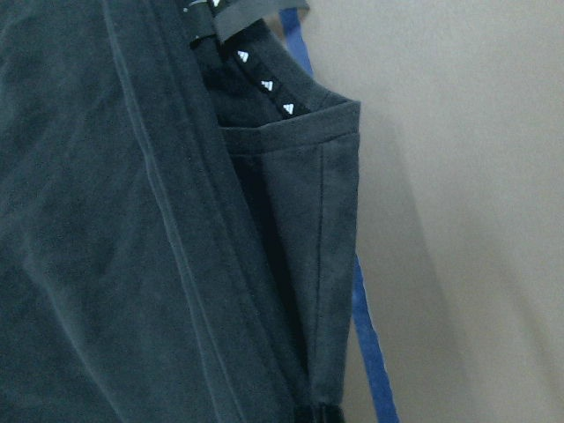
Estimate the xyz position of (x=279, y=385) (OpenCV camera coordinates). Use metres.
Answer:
(-0.001, 0.064, 0.150)

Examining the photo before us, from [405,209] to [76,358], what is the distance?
7.32 inches

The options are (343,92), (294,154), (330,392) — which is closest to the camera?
(330,392)

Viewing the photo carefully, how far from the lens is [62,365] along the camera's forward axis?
0.707ft

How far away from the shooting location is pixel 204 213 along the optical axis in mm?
159

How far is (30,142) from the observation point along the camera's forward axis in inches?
8.52

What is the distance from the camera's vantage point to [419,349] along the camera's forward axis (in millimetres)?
193

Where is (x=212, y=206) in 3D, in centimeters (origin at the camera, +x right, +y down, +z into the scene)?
(-2.8, -0.1, 16.1)

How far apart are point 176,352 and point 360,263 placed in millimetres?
97

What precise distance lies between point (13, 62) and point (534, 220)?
0.275 meters

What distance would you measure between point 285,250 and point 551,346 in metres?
0.128

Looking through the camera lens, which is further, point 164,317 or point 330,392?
point 164,317

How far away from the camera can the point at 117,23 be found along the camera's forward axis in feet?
0.571

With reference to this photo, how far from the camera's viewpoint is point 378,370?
7.66 inches

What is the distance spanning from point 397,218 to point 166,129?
0.114 meters

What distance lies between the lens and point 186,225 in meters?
0.158

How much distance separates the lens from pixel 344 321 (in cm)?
16.2

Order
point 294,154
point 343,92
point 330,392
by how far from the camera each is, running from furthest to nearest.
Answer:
point 343,92
point 294,154
point 330,392

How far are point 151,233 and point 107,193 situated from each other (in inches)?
1.25

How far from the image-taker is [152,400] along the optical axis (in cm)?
19.6

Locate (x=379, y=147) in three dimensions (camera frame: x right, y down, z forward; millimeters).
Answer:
(48, -31, 202)

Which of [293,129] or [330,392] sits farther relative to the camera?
[293,129]
